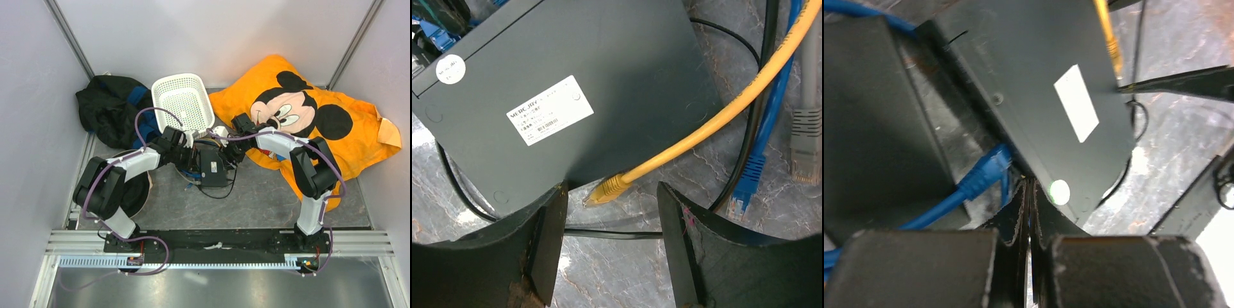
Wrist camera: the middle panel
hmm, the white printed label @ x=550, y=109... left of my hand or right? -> left
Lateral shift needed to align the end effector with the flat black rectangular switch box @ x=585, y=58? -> left 1.2cm
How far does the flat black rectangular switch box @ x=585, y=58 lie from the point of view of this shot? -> ~11.9cm
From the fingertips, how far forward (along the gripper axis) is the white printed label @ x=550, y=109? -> ~2.3cm
